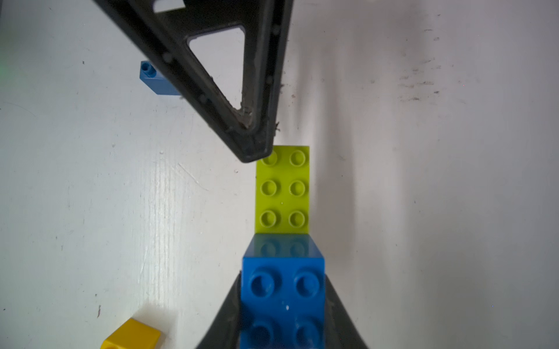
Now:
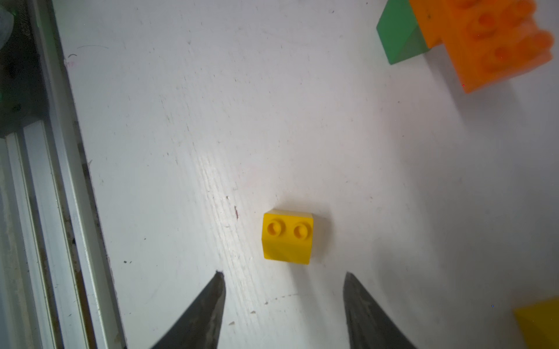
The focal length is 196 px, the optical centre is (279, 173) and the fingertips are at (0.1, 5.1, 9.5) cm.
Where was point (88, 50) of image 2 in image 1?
[17, 109]
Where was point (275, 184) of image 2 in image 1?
[141, 297]
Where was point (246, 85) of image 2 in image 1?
[147, 204]
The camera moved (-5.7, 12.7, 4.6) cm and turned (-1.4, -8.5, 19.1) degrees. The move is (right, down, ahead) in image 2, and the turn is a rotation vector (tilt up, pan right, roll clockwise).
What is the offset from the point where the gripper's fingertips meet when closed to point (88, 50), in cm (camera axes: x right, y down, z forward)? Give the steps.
In image 1: (17, 109)
Lens distortion: small
Corrected for the turn = (17, 109) rotated by (1.4, 8.5, -19.1) degrees = (79, 186)
Disparity in y = 186 - 50 = 136 px
Pixels from centre = 186 - 173 = 13 px
Depth = (focal length * move down - pixels from centre * move ahead) / disparity = (196 * 12.7 - 13 * 4.6) / 136 = (2489.2 - 59.8) / 136 = 2429.4 / 136 = 17.9 cm
Right of the camera ≈ -17.5 cm
Down from the camera ≈ -10.5 cm
From the fingertips = (right, down, depth) - fingertips = (-17.5, -10.5, 17.9) - (0.1, 5.1, 9.5) = (-17.6, -15.6, 8.4) cm
Between the fingers? no
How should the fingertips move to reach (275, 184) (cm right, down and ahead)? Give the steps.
In image 1: (141, 297)
Lens distortion: small
Corrected for the turn = (141, 297) rotated by (1.4, 8.5, -19.1) degrees = (224, 312)
Disparity in y = 312 - 184 = 128 px
Pixels from centre = 312 - 173 = 139 px
Depth = (focal length * move down - pixels from centre * move ahead) / disparity = (196 * 12.7 - 139 * 4.6) / 128 = (2489.2 - 639.4) / 128 = 1849.8 / 128 = 14.5 cm
Right of the camera = (x - centre x) * depth / focal length = (275 - 279) * 14.5 / 196 = -0.3 cm
Down from the camera = (y - centre y) * depth / focal length = (184 - 173) * 14.5 / 196 = 0.8 cm
From the fingertips = (right, down, depth) - fingertips = (-0.3, 0.8, 14.5) - (0.1, 5.1, 9.5) = (-0.4, -4.3, 5.0) cm
Between the fingers? no
